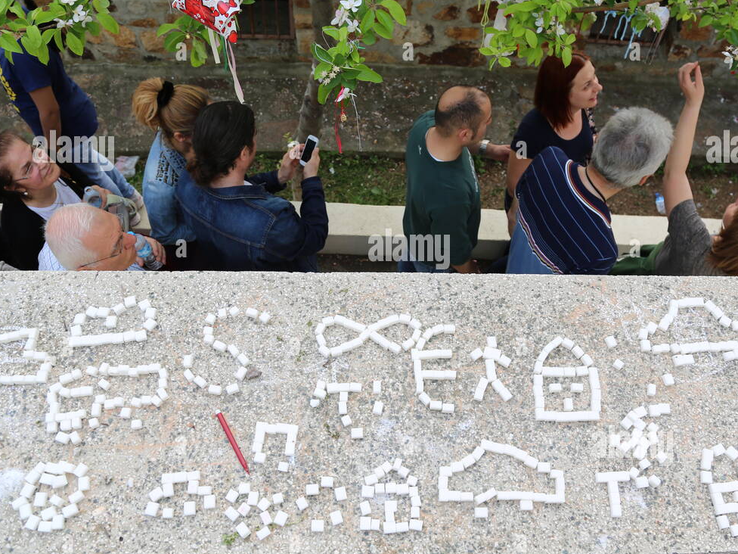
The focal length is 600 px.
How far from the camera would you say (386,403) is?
1.92 m

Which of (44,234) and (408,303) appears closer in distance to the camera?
(408,303)

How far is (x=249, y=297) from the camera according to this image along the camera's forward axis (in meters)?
2.13

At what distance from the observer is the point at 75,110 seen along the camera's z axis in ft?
12.7

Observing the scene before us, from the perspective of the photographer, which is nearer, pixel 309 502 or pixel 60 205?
pixel 309 502

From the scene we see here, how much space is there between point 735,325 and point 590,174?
98 cm

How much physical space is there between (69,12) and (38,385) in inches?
58.4

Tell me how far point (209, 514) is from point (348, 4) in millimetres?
1808

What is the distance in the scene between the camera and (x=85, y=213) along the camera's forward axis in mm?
2530

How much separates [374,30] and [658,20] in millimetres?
1613

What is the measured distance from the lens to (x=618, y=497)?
176 centimetres

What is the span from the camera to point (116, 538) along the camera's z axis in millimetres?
1748

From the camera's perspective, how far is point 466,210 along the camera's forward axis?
10.5 feet

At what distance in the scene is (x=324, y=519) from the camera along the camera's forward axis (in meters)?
1.76

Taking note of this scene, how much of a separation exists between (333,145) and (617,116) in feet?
9.92

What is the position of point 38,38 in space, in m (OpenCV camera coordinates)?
(-1.19, -0.86, 2.25)

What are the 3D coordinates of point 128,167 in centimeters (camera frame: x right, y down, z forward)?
(-199, -90, 510)

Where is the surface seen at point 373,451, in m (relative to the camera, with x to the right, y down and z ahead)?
(0.01, 0.54, 1.85)

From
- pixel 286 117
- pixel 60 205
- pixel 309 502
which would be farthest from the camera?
pixel 286 117

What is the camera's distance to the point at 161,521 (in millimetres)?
1767

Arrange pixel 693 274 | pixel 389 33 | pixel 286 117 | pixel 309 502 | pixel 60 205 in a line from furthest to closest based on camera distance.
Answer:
pixel 286 117 > pixel 60 205 > pixel 693 274 > pixel 389 33 > pixel 309 502

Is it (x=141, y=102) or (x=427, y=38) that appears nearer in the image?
(x=141, y=102)

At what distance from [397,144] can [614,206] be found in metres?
1.95
